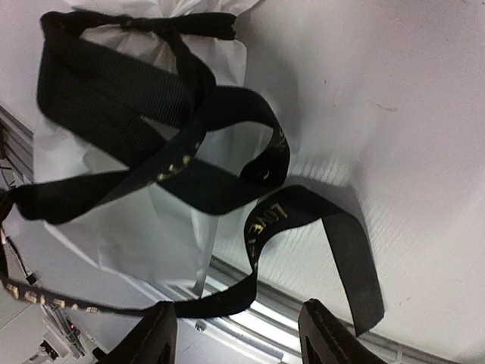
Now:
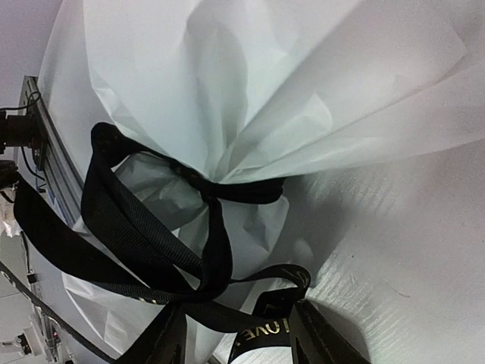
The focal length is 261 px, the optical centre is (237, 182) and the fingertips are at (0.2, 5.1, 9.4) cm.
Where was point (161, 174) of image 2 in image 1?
[113, 34]
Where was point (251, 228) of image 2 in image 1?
[214, 64]
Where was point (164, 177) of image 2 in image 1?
[116, 36]
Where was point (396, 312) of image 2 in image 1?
[389, 136]
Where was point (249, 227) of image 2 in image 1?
[212, 64]
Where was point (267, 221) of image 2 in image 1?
[229, 58]
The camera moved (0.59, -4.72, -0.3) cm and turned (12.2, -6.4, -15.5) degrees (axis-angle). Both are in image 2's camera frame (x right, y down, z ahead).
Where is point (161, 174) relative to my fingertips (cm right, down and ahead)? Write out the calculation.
Match in image 1: (113, 34)
Lens distortion: too large to triangulate
Estimated depth: about 10.9 cm
Right of the camera = (x - centre x) * depth / focal length = (161 - 237) * 10.9 / 261 = -3.2 cm
Down from the camera = (y - centre y) * depth / focal length = (174 - 182) * 10.9 / 261 = -0.3 cm
Offset = (right, down, depth) - fingertips = (-3.2, -0.3, 10.9) - (0.2, 5.1, 9.4) = (-3.4, -5.4, 1.5) cm
Between the fingers? no
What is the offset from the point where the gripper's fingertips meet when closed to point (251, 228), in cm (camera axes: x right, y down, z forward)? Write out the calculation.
Match in image 1: (214, 64)
Lens distortion: too large to triangulate
Estimated depth: about 11.6 cm
Right of the camera = (x - centre x) * depth / focal length = (251 - 237) * 11.6 / 261 = 0.6 cm
Down from the camera = (y - centre y) * depth / focal length = (228 - 182) * 11.6 / 261 = 2.0 cm
Offset = (right, down, depth) - fingertips = (0.6, 2.0, 11.6) - (0.2, 5.1, 9.4) = (0.4, -3.1, 2.2) cm
Between the fingers? no
